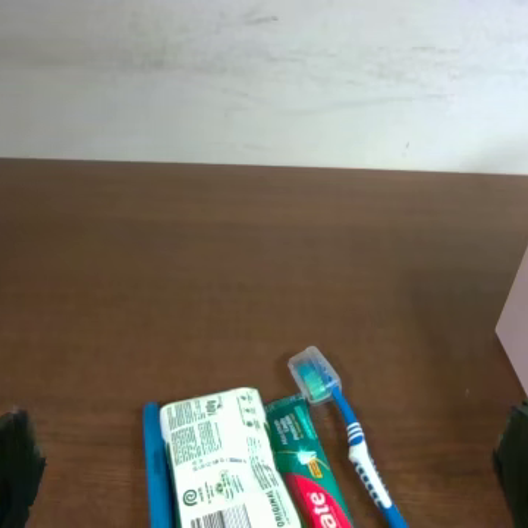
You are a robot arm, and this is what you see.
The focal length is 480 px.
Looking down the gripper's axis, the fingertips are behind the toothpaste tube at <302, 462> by 10.7 cm.
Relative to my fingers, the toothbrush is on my right.
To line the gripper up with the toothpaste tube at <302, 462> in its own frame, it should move 1.6 cm to the right and 13.0 cm down.
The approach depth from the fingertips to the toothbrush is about 17.2 cm.
